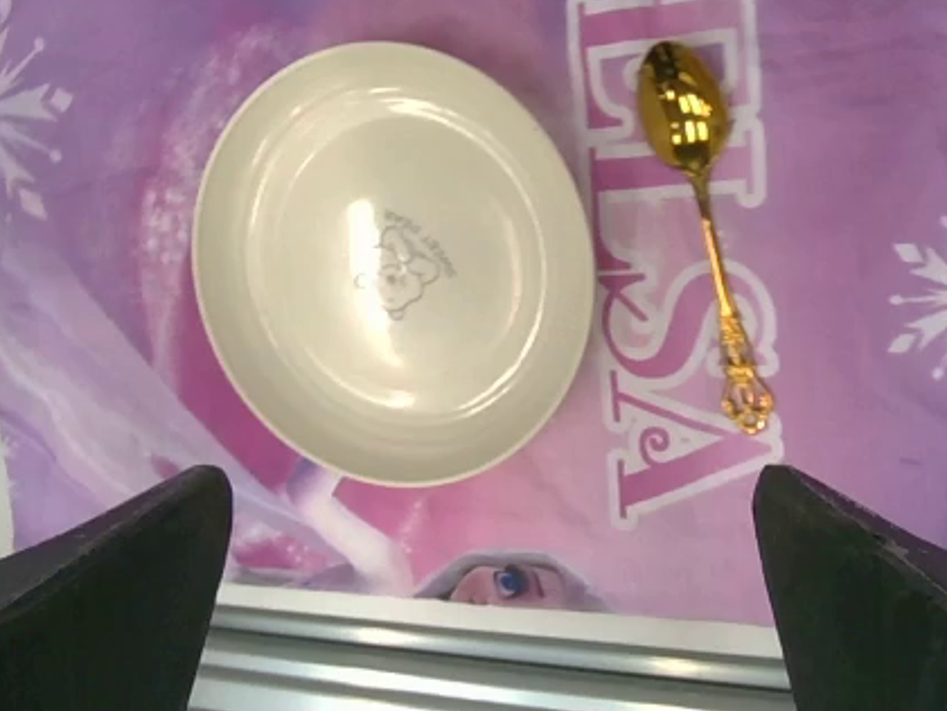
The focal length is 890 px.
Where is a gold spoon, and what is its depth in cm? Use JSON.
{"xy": [679, 98], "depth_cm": 33.9}
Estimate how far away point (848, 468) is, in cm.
36.4
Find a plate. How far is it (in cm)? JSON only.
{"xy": [393, 244], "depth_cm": 41.2}
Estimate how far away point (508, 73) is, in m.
0.38
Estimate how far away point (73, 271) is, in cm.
48.4
